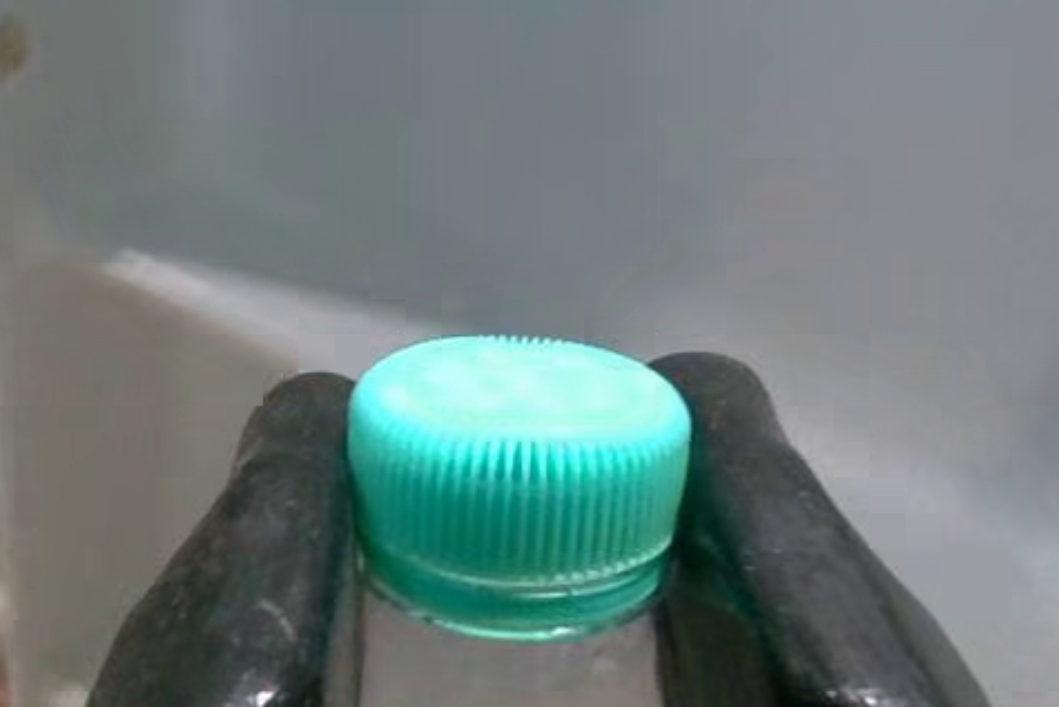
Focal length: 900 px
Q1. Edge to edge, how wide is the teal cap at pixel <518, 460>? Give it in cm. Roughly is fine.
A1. 3 cm

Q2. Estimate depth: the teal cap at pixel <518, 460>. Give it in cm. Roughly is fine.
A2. 7 cm

